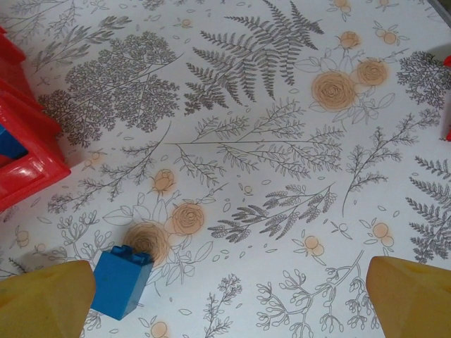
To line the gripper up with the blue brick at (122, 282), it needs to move 7.5 cm left.
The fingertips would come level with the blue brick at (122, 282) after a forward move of 7.2 cm.
